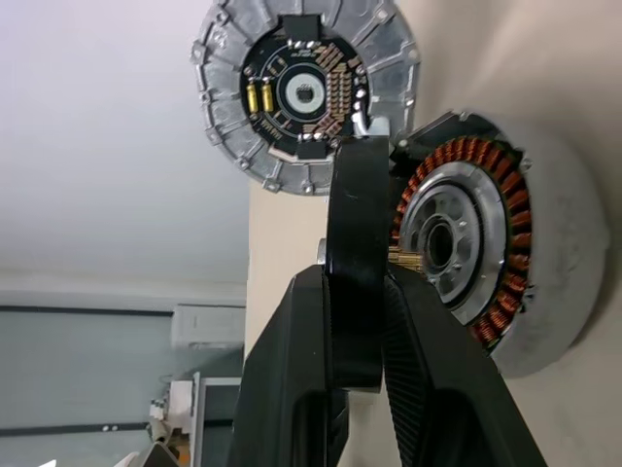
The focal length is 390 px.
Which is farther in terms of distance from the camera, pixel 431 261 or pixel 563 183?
pixel 431 261

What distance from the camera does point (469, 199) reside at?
12.2 cm

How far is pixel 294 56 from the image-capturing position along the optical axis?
147 millimetres

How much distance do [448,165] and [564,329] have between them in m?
0.062

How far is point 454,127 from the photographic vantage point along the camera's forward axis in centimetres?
13.4

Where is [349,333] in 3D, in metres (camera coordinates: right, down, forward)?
(0.009, 0.021, 0.086)

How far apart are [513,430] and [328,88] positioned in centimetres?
13.4

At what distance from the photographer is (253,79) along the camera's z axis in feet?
0.499

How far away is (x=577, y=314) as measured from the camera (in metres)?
0.104

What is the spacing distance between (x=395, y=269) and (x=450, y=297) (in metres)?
0.049

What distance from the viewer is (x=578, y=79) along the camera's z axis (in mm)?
124

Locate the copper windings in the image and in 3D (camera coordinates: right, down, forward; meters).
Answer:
(501,317), at (0.054, 0.022, 0.105)

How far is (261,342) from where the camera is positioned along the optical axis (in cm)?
7.0

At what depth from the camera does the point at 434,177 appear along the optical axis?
0.142 metres

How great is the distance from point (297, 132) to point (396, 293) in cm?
10.7

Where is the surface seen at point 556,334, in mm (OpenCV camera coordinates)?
(68, 26, 105)

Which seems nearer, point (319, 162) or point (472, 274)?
point (472, 274)

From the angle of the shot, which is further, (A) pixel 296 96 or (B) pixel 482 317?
(A) pixel 296 96
